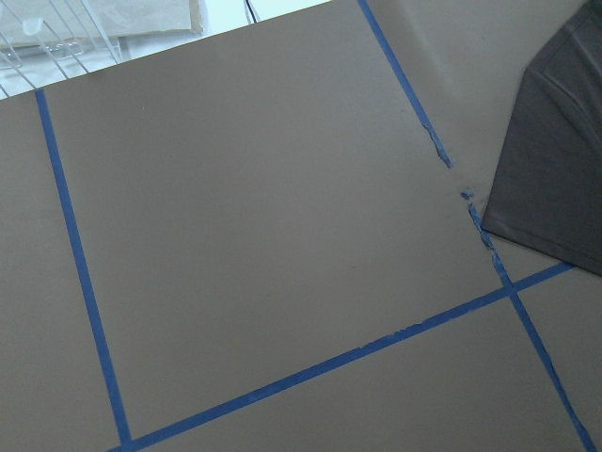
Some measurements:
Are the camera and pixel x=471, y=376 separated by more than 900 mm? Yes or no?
No
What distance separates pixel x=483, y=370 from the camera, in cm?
About 43.1 cm.
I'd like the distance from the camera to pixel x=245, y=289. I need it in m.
0.445 m from the camera.
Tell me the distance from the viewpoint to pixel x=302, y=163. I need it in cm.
The depth is 48.6 cm.
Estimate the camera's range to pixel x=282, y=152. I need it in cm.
Depth: 48.9 cm.
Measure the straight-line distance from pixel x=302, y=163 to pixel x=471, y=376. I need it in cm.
The distance is about 27.9 cm.
